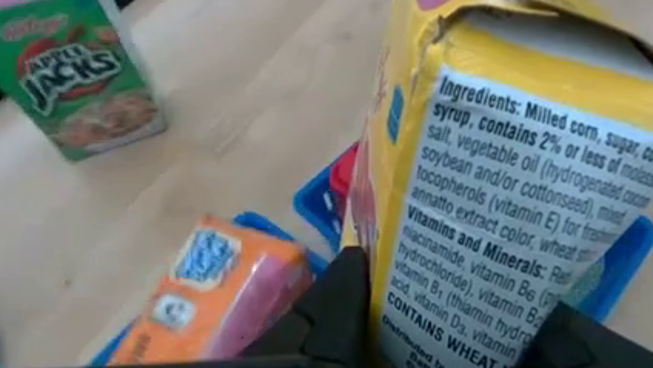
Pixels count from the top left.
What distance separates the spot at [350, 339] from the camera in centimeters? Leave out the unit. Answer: 6.6
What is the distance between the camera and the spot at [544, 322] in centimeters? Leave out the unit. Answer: 6.7
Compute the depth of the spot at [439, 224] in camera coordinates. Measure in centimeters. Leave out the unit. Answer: 6.8
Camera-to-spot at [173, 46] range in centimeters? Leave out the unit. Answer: 42.8
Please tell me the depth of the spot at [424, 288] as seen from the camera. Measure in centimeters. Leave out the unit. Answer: 7.3
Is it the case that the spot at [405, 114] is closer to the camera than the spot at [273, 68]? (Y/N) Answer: Y
